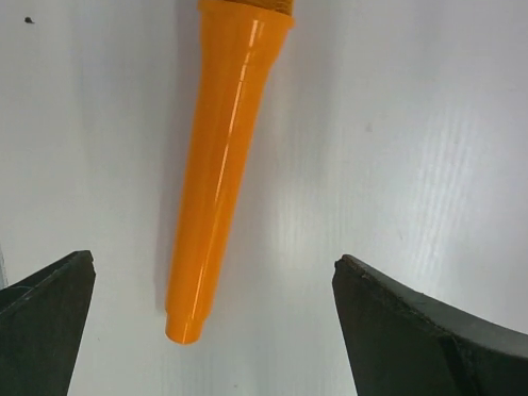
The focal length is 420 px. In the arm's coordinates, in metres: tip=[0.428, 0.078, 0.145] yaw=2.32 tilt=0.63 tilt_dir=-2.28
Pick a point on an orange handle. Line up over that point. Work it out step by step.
Orange handle: at (241, 35)
Going straight down, the gripper lands at: (225, 205)
Error right in the picture ≈ 0.008 m
Error up in the picture ≈ 0.089 m
Picture right, in the arm's axes = (cos(yaw), sin(yaw)) = (cos(2.32), sin(2.32)) = (-0.681, 0.732)
Picture up, in the arm's axes = (-sin(yaw), cos(yaw)) = (-0.732, -0.681)
Move = error right × picture right + error up × picture up = 0.008 × (-0.681, 0.732) + 0.089 × (-0.732, -0.681) = (-0.071, -0.055) m
New position = tip + move = (0.428, 0.078) + (-0.071, -0.055) = (0.357, 0.023) m
Distance to move = √((-0.071)² + (-0.055)²) = 0.090 m
Lined up already (within 0.02 m)? 0.090 ≥ 0.02, so no
